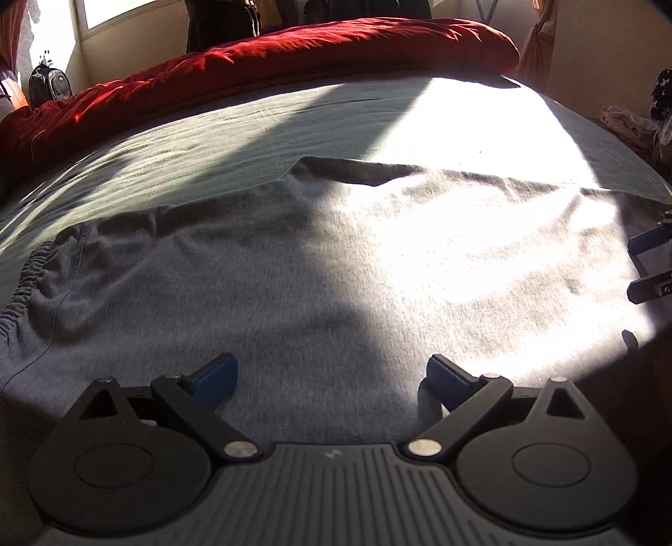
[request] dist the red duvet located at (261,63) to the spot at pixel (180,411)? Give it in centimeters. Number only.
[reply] 77.6
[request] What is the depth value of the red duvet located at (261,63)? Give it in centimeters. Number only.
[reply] 59.6
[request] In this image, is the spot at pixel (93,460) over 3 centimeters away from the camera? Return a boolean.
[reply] true
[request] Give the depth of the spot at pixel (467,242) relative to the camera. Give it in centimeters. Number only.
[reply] 21.8
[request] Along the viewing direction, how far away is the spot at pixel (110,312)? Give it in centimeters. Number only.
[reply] 18.3
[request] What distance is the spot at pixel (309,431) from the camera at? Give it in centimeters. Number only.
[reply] 12.9
